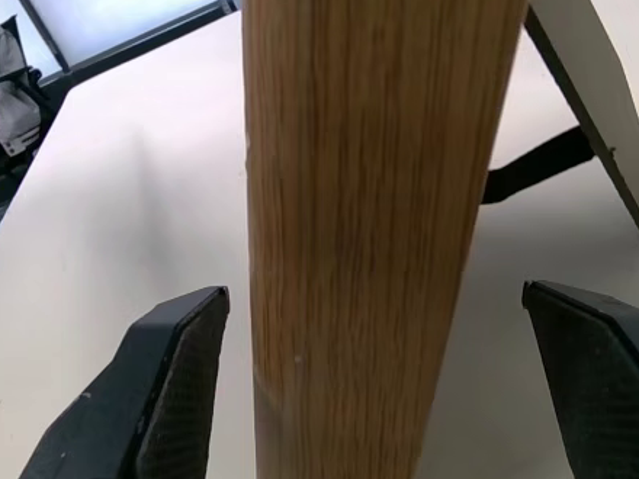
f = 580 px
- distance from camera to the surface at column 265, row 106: 0.076 m
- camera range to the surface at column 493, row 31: 0.069 m
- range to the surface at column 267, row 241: 0.084 m
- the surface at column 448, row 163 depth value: 0.075 m
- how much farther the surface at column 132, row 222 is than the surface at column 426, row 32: 0.223 m
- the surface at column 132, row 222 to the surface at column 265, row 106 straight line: 0.233 m
